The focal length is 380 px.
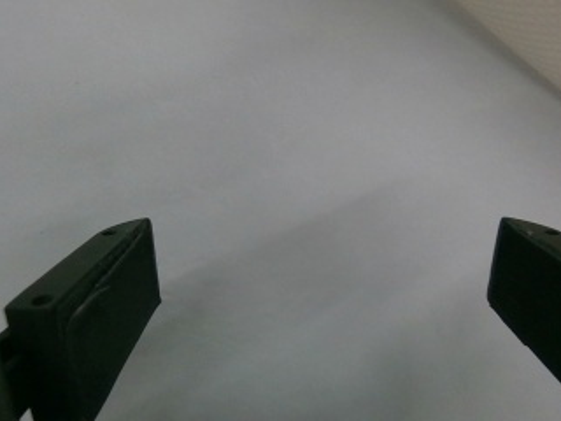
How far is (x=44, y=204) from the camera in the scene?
0.429ft

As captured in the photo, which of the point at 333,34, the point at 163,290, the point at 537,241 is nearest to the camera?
the point at 537,241

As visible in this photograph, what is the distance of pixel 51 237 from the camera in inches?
5.01

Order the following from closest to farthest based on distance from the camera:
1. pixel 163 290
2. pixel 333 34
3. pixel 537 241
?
pixel 537 241 → pixel 163 290 → pixel 333 34

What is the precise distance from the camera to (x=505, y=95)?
0.186m

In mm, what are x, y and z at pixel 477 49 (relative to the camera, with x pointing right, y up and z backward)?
(102, 83, -195)

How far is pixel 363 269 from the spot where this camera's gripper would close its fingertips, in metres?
0.037

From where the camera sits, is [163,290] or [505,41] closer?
[163,290]

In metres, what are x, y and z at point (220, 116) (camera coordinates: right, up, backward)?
(-0.024, 0.038, -0.155)

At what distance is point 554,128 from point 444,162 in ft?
0.224

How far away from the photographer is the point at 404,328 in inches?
5.32

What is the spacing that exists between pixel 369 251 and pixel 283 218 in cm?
3.5

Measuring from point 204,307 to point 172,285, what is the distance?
13mm

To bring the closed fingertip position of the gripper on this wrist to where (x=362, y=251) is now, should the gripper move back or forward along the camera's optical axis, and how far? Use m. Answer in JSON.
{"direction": "forward", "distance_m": 0.030}

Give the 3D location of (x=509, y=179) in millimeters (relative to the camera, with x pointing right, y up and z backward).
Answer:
(102, 14, -167)

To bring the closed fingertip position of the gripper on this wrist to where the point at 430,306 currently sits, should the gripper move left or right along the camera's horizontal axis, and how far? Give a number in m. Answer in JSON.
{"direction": "right", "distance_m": 0.044}

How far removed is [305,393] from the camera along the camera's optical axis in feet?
0.401

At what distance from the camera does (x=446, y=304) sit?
0.141 meters

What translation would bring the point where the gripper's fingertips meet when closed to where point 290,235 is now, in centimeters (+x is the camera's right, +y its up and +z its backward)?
(-0.8, -0.2, -2.8)

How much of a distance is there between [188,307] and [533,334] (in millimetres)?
96

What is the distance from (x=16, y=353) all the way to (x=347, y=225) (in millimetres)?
111

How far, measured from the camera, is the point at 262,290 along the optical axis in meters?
0.132

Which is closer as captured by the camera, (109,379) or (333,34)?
(109,379)

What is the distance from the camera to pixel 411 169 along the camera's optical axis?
16.1cm

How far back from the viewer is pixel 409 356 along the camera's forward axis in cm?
13.2

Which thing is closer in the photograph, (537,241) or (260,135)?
(537,241)

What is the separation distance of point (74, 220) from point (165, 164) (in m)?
0.037
